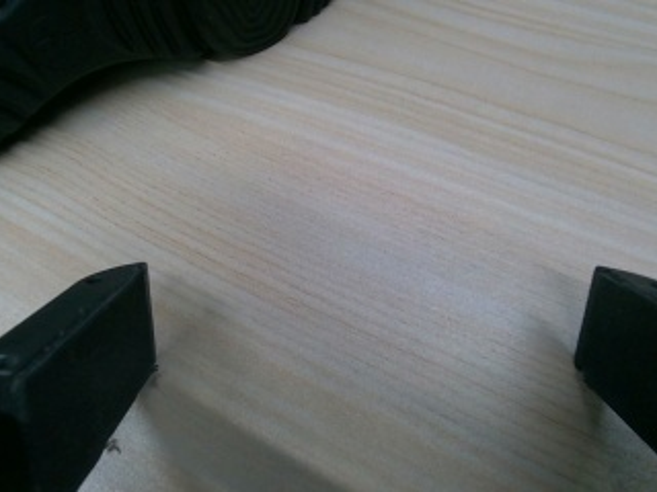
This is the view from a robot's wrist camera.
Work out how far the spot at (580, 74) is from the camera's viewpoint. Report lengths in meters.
Its depth is about 0.138 meters.

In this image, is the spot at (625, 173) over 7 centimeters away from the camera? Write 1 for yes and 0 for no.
1

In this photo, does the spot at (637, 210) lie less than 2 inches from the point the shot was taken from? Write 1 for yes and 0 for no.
0

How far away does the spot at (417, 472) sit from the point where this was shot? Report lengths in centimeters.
Somewhere near 8.9 centimeters.

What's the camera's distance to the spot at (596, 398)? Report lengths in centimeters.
About 9.5 centimeters.

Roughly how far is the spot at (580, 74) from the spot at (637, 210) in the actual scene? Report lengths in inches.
1.9 inches or so.

